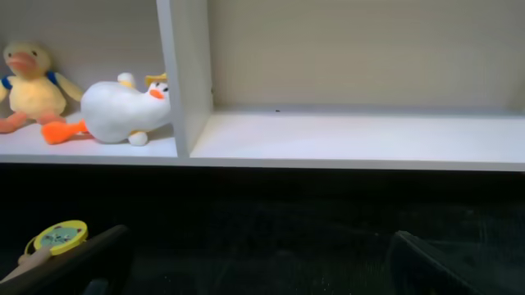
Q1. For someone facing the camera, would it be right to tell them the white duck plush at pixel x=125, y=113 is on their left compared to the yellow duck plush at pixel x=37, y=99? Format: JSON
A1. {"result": "yes"}

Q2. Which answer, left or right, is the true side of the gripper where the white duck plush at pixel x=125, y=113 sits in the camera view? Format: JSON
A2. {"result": "left"}

